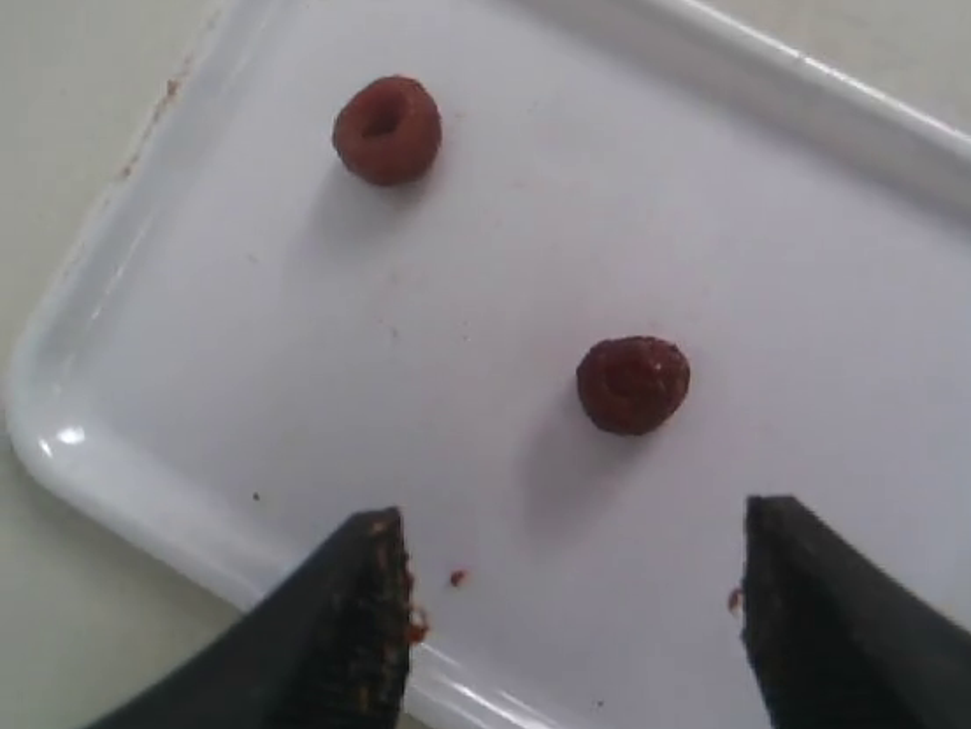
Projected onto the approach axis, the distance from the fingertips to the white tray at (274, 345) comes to 12 centimetres.
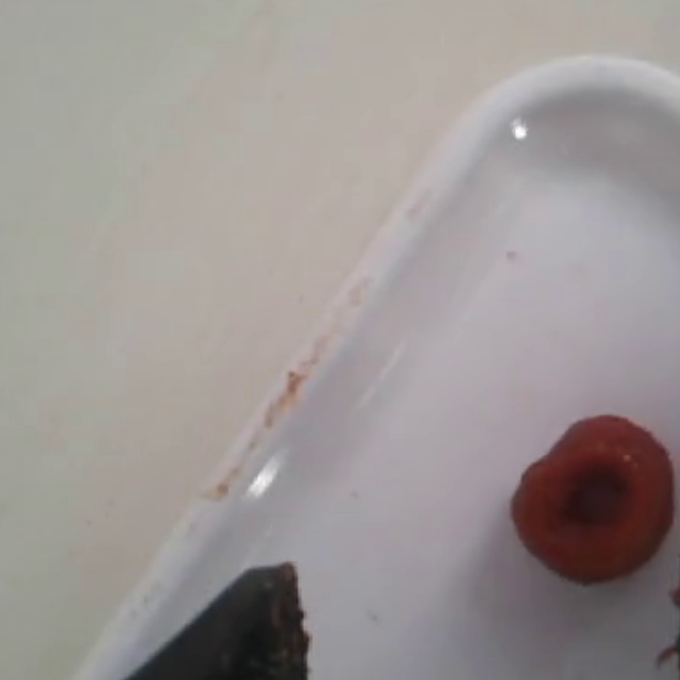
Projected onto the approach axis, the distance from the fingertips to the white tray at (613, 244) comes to 7 centimetres.
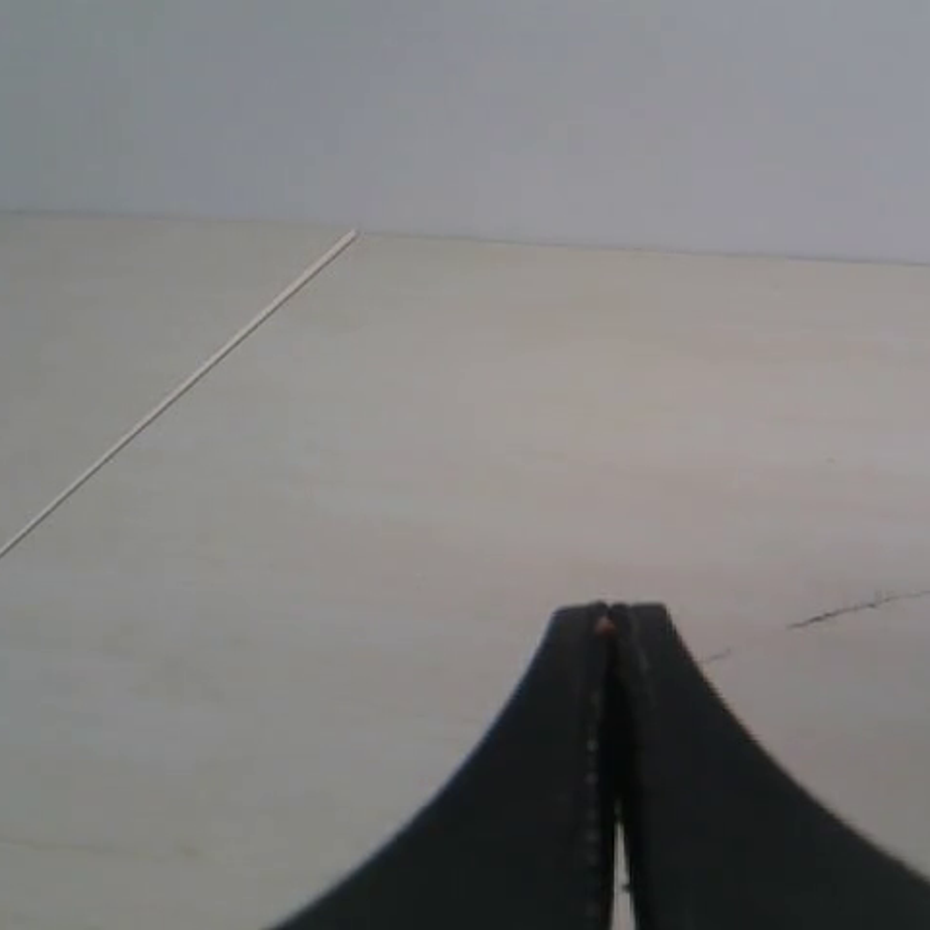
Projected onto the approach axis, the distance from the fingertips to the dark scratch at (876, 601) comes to 24 centimetres.
